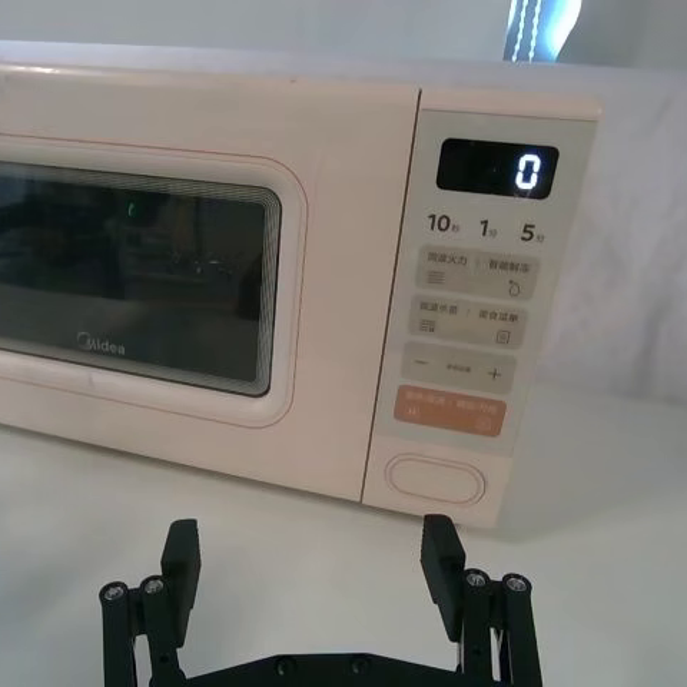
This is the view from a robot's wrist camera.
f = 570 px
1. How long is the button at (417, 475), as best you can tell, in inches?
2.2 inches.
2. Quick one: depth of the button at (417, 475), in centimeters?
The depth is 33.1 centimeters.
